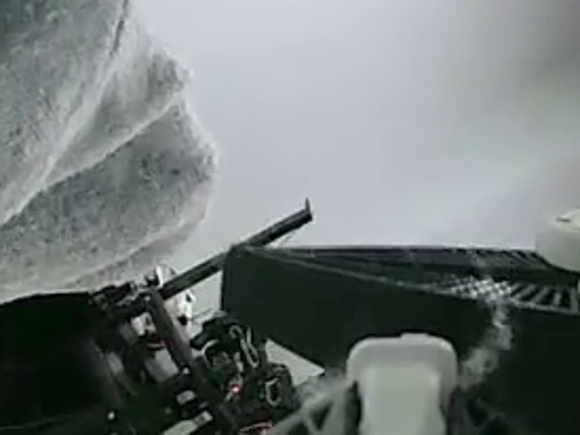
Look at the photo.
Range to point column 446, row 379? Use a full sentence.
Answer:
Point column 446, row 379 lies at roughly 12.5 centimetres from the camera.
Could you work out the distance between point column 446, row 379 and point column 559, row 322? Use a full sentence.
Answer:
The direct distance between point column 446, row 379 and point column 559, row 322 works out to 3.2 centimetres.
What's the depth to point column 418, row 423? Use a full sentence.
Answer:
From the lens, point column 418, row 423 is about 11.7 centimetres away.
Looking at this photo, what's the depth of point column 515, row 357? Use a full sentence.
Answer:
From the viewpoint of this photo, point column 515, row 357 is 14.9 centimetres away.
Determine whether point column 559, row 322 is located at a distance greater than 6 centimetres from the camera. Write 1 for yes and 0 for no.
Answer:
1
